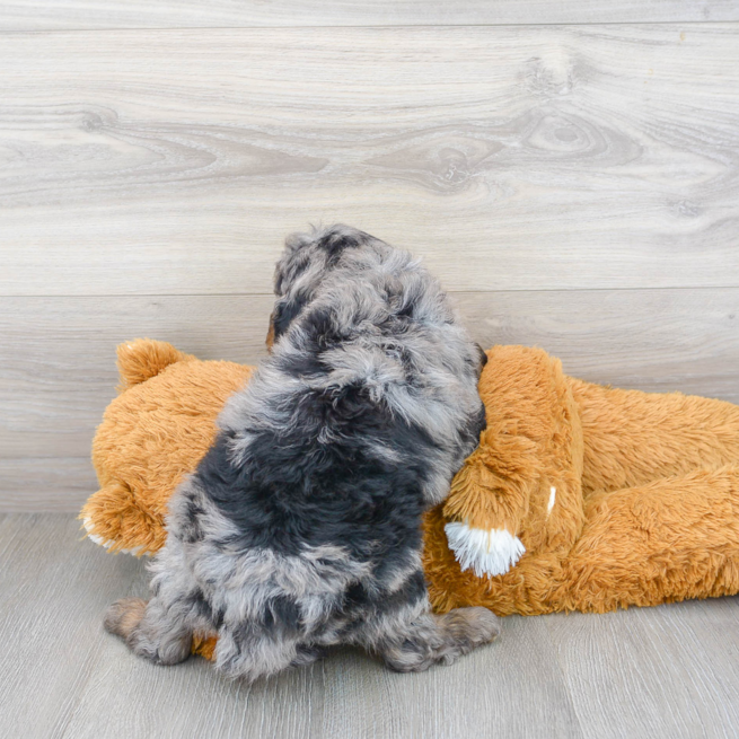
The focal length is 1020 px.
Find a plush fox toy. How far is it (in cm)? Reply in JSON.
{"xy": [537, 492], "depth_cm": 67.9}
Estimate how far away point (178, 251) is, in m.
0.798
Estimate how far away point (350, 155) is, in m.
0.780
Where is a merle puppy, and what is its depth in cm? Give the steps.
Location: (323, 476)
Edge pixels: (248, 676), (407, 256)
Span in pixels = sqrt((407 - 248)**2 + (676 - 256)**2) = 449 px
Actual span ~ 26.7 cm
Depth = focal length * actual span / span in pixels = 1020 * 26.7 / 449 = 60.7 cm
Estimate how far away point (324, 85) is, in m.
0.769
